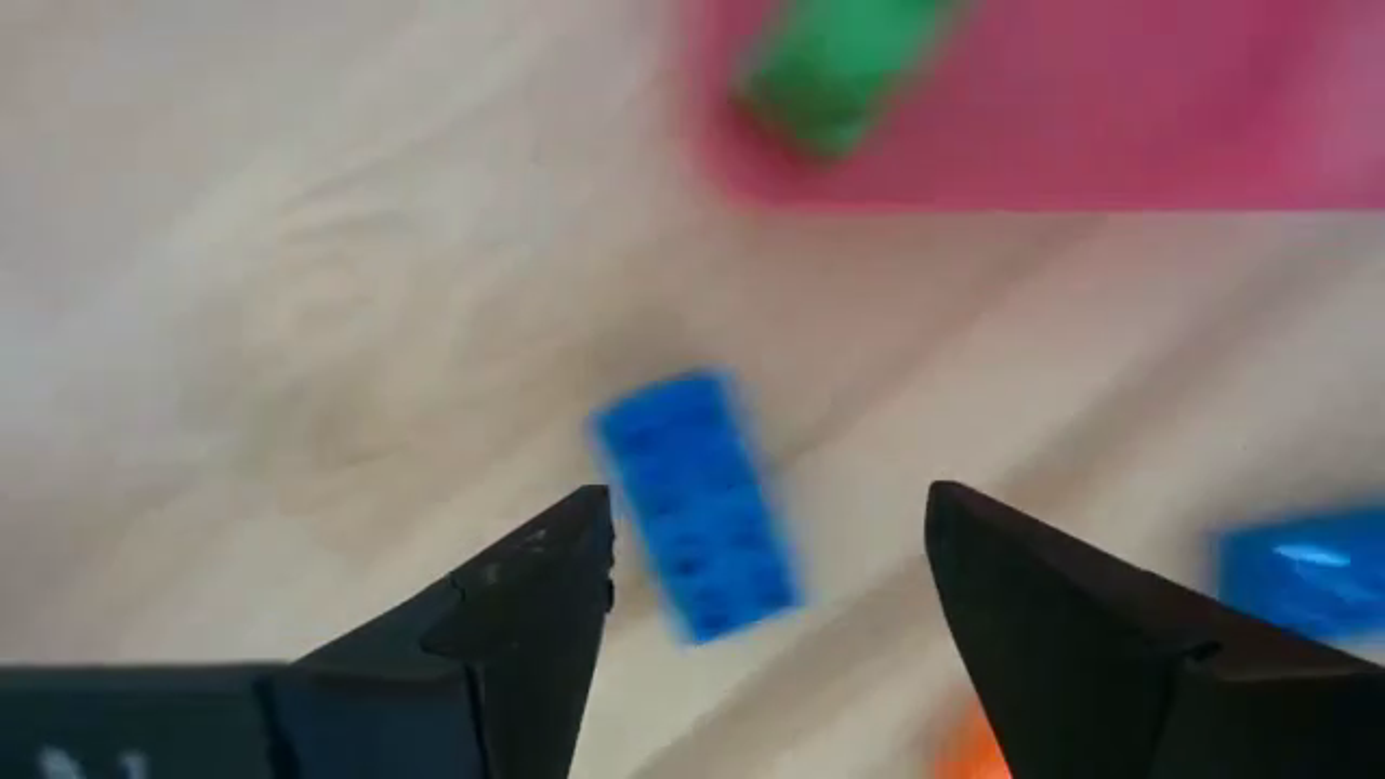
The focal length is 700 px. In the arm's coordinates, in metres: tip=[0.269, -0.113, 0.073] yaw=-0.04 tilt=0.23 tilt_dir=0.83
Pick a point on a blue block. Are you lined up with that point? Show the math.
Blue block: pixel (700, 509)
Going straight down, the gripper lands at: (703, 432)
Error right in the picture: about -0.001 m
Error up in the picture: about -0.020 m
Picture right, in the arm's axes = (cos(yaw), sin(yaw)) = (cos(-0.04), sin(-0.04)) = (0.999, -0.040)
Picture up, in the arm's axes = (-sin(yaw), cos(yaw)) = (0.040, 0.999)
Move = error right * picture right + error up * picture up = -0.001 * (0.999, -0.040) + (-0.020) * (0.040, 0.999) = (-0.002, -0.020) m
Goal = tip + move = (0.269, -0.113) + (-0.002, -0.020) = (0.267, -0.133) m
Length of the move = sqrt((-0.002)^2 + (-0.020)^2) = 0.02010 m
Lined up (within 0.02 m)? 0.02010 >= 0.02, so no
